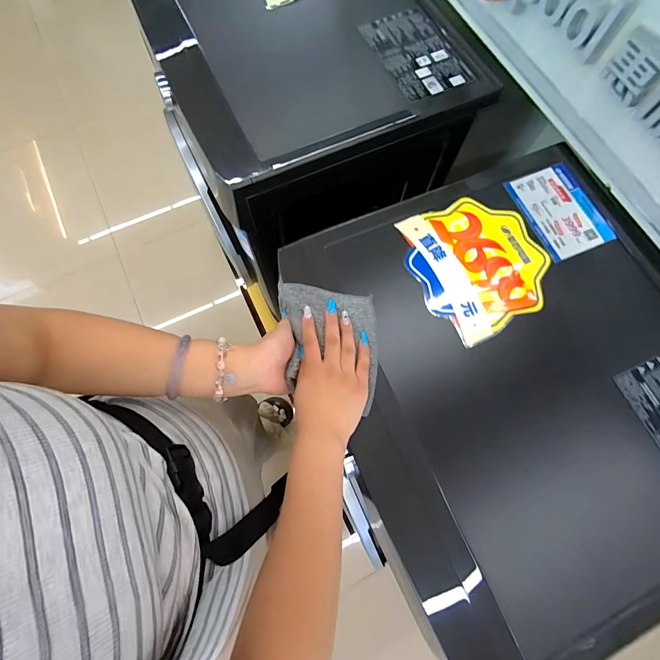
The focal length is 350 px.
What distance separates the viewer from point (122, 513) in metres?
0.212

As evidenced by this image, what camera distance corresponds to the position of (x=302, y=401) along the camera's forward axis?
1.339 ft

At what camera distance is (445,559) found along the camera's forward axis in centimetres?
49.9

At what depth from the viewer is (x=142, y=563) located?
213 mm

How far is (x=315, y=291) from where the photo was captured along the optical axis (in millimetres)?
473

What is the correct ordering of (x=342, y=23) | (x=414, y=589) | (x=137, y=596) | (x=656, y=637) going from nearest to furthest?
(x=137, y=596) < (x=414, y=589) < (x=342, y=23) < (x=656, y=637)

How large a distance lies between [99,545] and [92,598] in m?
0.024

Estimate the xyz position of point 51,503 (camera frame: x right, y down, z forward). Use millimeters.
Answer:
(-141, 88, 176)

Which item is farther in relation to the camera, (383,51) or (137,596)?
(383,51)

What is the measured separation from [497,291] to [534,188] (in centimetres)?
18.8

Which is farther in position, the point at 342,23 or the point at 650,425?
the point at 342,23

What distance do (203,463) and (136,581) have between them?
173 millimetres

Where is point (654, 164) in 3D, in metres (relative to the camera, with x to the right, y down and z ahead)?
(0.425, -0.217, 0.454)

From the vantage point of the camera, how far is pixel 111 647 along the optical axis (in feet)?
0.584

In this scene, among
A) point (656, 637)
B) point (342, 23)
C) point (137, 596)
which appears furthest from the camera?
point (656, 637)

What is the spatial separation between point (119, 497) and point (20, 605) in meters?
0.065

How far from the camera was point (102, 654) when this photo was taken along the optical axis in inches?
6.81

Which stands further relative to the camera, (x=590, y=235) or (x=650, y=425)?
(x=590, y=235)

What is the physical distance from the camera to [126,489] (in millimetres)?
223

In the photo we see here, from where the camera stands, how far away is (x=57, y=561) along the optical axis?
0.170 m

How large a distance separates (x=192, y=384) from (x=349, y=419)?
176 millimetres

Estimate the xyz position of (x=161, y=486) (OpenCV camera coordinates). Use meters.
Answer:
(-0.146, 0.135, 0.301)

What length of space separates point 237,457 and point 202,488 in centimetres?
7.7
